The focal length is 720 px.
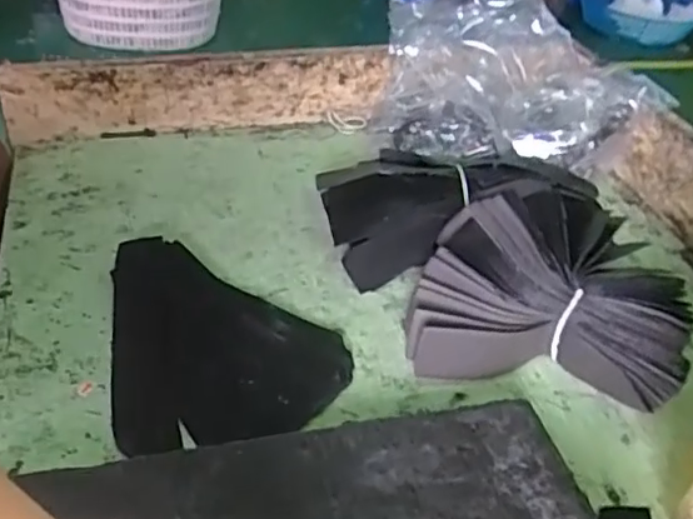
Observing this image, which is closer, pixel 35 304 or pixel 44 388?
pixel 44 388

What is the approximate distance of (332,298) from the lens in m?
0.507

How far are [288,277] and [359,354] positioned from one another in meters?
0.083

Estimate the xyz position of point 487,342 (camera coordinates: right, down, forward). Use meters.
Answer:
(0.084, 0.049, 0.445)

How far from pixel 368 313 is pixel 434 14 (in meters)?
0.324

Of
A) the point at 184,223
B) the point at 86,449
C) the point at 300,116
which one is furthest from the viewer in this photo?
the point at 300,116

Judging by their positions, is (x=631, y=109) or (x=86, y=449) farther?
(x=631, y=109)

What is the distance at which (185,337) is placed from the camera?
44.9 centimetres

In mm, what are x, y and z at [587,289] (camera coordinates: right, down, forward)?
(155, 19, 483)

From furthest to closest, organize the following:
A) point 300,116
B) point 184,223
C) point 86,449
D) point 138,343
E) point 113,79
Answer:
point 300,116, point 113,79, point 184,223, point 138,343, point 86,449

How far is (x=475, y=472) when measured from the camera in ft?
1.259

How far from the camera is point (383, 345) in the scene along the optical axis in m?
0.478

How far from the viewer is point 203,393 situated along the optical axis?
1.398 ft

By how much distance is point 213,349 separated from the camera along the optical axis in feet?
1.455

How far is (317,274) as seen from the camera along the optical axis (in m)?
0.521

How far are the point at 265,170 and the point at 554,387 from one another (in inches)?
11.65

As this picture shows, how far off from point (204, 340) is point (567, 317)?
22.8cm

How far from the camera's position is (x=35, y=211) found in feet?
1.779

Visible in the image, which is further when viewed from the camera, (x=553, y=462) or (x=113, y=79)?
(x=113, y=79)

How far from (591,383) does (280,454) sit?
0.208 metres

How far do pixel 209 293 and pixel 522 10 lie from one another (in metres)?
0.410

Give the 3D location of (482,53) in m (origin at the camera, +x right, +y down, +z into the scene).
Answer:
(0.126, -0.193, 0.674)

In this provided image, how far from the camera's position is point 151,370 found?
0.430 meters
